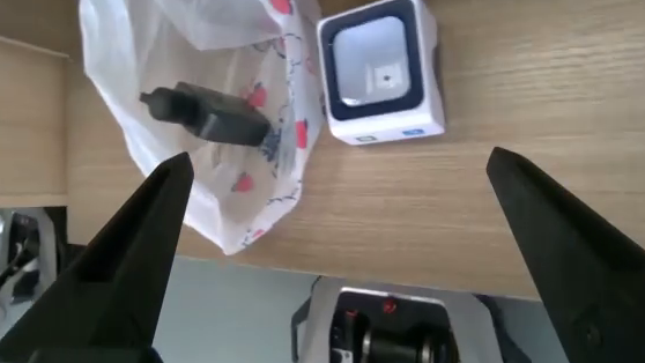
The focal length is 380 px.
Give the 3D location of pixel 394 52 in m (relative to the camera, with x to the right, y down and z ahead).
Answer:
(0.059, -0.106, 0.313)

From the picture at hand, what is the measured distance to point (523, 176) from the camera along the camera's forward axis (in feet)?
0.339

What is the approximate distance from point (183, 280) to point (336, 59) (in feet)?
4.788

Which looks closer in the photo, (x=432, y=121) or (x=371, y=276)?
(x=432, y=121)

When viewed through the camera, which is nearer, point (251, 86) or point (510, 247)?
point (510, 247)

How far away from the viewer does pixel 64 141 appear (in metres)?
0.671

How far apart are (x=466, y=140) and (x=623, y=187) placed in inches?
4.68

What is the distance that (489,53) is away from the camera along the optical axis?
33.7cm

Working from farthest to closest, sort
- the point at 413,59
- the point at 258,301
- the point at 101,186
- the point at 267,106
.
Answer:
the point at 258,301 > the point at 101,186 > the point at 267,106 > the point at 413,59

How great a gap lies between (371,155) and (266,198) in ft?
0.427

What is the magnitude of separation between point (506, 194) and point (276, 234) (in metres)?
0.348

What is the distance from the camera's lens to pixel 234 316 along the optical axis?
1.433 metres

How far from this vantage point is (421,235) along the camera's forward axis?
362 millimetres

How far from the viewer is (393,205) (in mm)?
375

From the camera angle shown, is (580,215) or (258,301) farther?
(258,301)

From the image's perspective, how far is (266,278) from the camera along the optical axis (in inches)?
53.89

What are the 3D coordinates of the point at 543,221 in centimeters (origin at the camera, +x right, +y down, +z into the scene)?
(5.4, 1.0, 9.4)

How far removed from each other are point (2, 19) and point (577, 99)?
75.2cm

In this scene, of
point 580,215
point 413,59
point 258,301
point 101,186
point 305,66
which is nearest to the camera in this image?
point 580,215

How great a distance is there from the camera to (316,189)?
414 millimetres

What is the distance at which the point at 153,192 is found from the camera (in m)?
0.098

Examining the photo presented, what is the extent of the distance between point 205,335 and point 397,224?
1.375 metres

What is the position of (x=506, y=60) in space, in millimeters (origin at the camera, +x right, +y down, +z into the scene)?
(158, -104, 330)
